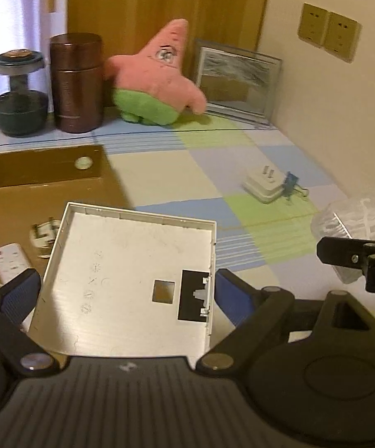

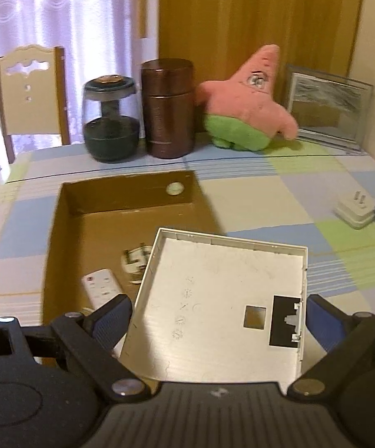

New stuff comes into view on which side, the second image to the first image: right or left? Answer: Right
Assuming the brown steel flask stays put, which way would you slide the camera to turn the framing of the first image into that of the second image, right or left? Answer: Left
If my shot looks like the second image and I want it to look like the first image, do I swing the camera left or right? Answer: Right
